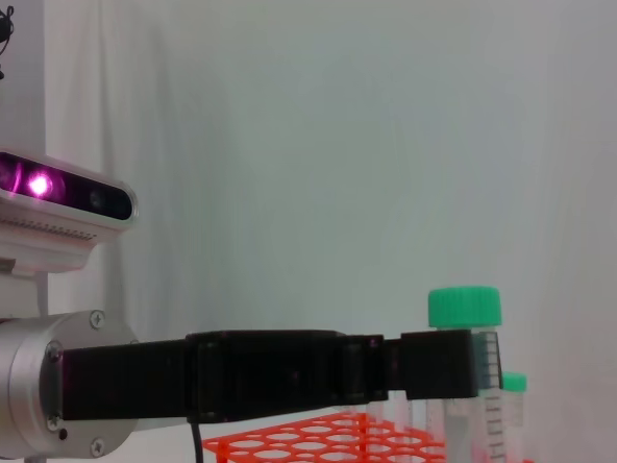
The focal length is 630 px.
Query: Pixel (x=409, y=132) and pixel (x=290, y=221): which of them is farther from the lens?
Result: Pixel (x=290, y=221)
Query: Distance, pixel (x=409, y=132) to pixel (x=445, y=39)? Round it. Spell it out.
Result: Eleven centimetres
Query: Estimate depth: pixel (x=557, y=99). Round it. Spell it out.
Result: Fifty-nine centimetres
Query: In terms of distance to the camera, which is greater: pixel (x=445, y=39) or pixel (x=584, y=221)?
Result: Pixel (x=445, y=39)
Query: Pixel (x=509, y=327) — depth? Round it. Spell it out.
Result: Sixty-five centimetres
Query: the depth at pixel (x=447, y=21)? Round it. Spell it out.
Result: Seventy centimetres
Query: Give an estimate of the distance between pixel (x=290, y=221) and pixel (x=557, y=99). Round it. Spell it out.
Result: Forty centimetres
Query: For the log: distance between pixel (x=447, y=21) and pixel (x=509, y=327)? Round it. Spell it out.
Result: Thirty-four centimetres
